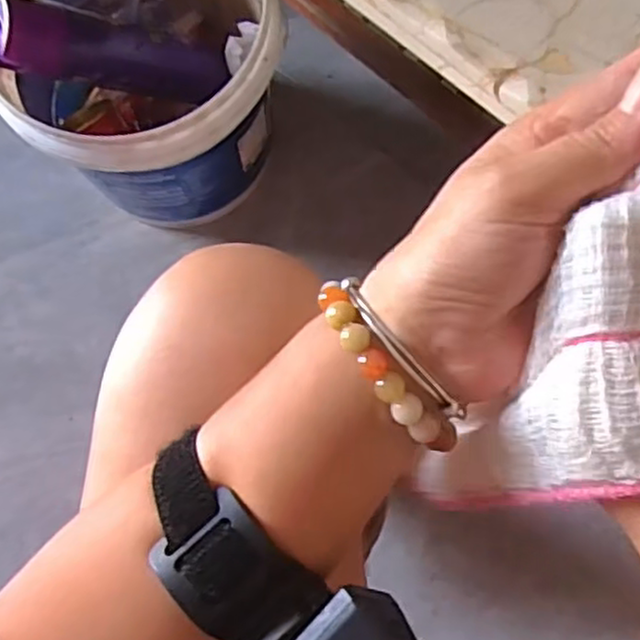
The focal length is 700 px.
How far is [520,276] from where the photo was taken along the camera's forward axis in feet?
0.70

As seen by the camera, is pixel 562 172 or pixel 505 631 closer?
pixel 562 172

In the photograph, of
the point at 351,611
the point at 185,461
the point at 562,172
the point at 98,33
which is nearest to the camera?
the point at 562,172

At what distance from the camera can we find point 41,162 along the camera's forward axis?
81.8cm

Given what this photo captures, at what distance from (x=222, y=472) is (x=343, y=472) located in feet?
0.14

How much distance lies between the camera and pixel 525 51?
0.35m

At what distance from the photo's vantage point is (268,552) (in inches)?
9.39

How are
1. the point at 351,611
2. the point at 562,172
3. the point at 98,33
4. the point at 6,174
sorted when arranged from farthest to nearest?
the point at 6,174
the point at 98,33
the point at 351,611
the point at 562,172

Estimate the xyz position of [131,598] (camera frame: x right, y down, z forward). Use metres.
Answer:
(-0.064, 0.094, 0.243)

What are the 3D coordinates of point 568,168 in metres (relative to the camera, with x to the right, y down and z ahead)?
(0.073, -0.045, 0.206)

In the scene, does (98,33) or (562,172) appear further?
(98,33)

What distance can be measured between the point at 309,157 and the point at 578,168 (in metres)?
0.65

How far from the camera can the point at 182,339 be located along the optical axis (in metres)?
0.29

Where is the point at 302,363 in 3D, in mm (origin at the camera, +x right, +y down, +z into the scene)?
(-6, 15, 242)

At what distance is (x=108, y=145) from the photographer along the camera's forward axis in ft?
1.83

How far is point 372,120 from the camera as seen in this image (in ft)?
2.65

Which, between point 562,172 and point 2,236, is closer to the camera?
point 562,172

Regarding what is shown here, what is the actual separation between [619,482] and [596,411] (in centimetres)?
2.5

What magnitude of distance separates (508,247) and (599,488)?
8.1 centimetres

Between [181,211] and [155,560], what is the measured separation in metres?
0.55

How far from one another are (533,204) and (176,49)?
544mm

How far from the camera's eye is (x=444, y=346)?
22.7cm

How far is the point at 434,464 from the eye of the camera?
1.021 feet
